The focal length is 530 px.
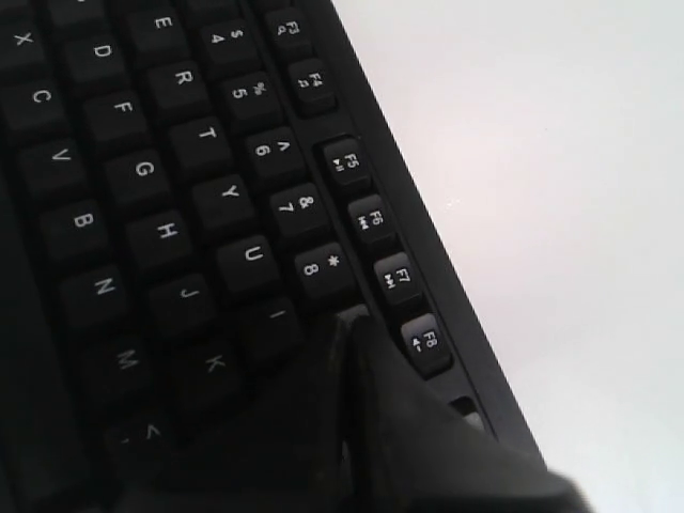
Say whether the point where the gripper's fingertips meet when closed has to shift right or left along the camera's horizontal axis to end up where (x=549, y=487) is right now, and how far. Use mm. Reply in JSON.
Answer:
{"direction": "right", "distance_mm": 20}

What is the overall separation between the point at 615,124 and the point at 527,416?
0.119 meters

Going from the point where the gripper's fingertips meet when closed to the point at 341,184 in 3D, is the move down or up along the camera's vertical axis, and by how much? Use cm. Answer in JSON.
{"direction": "up", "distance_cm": 4.8}

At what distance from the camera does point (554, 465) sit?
0.548 feet

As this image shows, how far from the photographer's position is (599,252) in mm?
192

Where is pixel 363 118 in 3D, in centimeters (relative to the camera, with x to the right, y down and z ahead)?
(0.7, -3.6, 16.5)

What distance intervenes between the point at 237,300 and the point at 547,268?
0.110m

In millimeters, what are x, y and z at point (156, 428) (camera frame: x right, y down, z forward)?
(-45, 47, 128)

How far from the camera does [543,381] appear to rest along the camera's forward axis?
0.174 m

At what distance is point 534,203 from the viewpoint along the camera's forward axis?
0.191 metres

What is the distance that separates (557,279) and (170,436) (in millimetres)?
134

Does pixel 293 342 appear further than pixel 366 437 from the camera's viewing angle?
Yes

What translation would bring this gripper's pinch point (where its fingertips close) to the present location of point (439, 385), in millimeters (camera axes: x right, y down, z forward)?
(26, 8, 26)

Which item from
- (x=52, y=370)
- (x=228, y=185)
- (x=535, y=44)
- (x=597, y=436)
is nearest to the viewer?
(x=52, y=370)

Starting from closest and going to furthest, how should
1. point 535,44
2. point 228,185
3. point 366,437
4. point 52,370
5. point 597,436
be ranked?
point 366,437 < point 52,370 < point 228,185 < point 597,436 < point 535,44

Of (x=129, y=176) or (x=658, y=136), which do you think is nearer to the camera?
(x=129, y=176)

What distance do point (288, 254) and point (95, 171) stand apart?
57mm

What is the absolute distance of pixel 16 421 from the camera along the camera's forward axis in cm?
12.4

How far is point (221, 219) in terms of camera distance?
14.5 cm

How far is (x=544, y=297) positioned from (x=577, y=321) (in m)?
0.014

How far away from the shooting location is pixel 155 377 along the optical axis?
0.131m

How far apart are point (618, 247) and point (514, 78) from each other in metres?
0.074

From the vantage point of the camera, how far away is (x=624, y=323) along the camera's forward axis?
0.613ft

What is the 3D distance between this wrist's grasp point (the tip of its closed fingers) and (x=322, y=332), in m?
0.021

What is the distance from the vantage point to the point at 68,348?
13.0 cm

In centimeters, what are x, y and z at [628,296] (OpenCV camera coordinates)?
(10.3, 2.2, 19.0)
